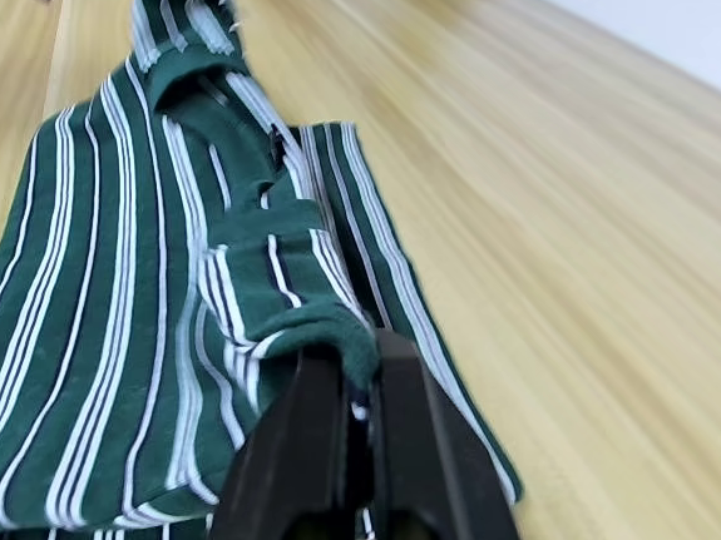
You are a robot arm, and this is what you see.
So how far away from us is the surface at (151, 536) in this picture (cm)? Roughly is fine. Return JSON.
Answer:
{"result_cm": 12}
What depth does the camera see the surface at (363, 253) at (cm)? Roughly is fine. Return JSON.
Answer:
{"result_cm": 22}
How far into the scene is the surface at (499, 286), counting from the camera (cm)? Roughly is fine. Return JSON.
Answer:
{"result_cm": 23}
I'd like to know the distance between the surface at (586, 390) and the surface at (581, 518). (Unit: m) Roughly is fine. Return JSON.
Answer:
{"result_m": 0.06}
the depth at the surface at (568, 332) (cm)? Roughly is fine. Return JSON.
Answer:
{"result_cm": 22}
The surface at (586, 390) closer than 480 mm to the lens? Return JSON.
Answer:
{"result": true}
